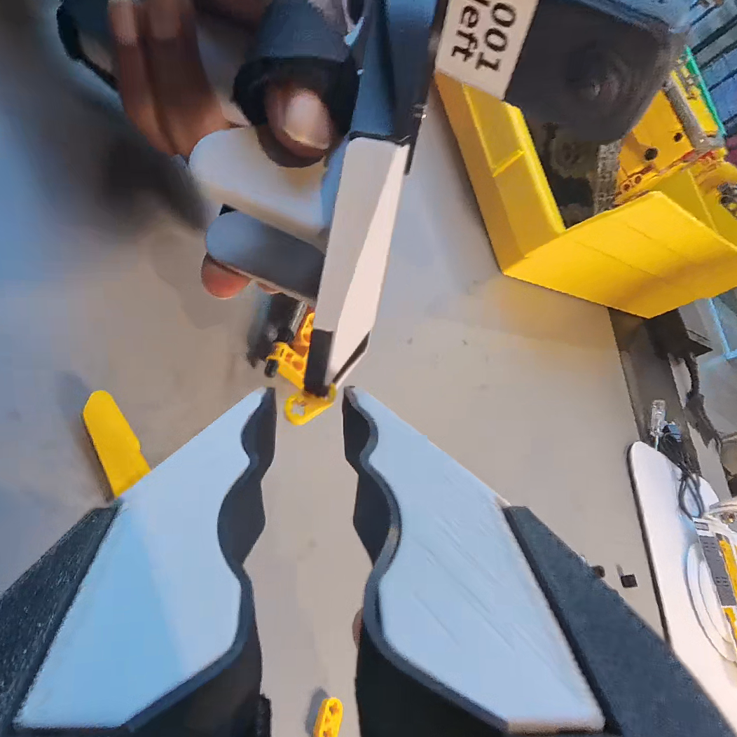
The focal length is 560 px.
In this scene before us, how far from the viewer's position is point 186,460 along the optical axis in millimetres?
102

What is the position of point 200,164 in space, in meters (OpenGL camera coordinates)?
(-0.047, 0.054, -0.160)

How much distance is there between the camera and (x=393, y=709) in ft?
0.225

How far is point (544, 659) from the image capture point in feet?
0.222

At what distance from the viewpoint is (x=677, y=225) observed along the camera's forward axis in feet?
1.286

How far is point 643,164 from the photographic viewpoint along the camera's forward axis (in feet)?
1.452

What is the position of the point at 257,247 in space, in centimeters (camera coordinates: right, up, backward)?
(-3.7, 3.7, -18.6)

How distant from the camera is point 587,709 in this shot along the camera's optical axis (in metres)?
0.062

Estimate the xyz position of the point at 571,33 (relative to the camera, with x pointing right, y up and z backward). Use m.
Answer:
(0.065, 0.108, -0.214)

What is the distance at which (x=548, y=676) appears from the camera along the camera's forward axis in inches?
2.58

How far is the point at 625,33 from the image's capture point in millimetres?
208

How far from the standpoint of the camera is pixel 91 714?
0.056 m
